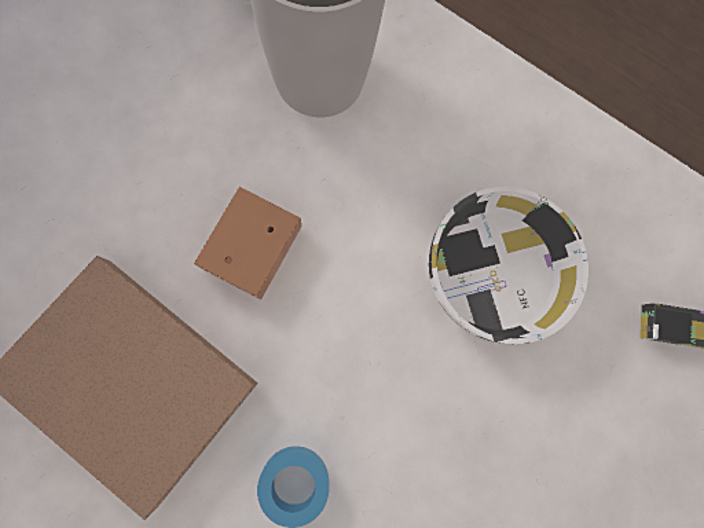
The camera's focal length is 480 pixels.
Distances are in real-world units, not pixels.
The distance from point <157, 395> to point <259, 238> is 13.7 centimeters.
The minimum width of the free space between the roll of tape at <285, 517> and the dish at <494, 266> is 14.6 centimeters.
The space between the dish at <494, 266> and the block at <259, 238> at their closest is 10.5 centimeters.
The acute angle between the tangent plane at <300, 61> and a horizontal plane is 88 degrees.
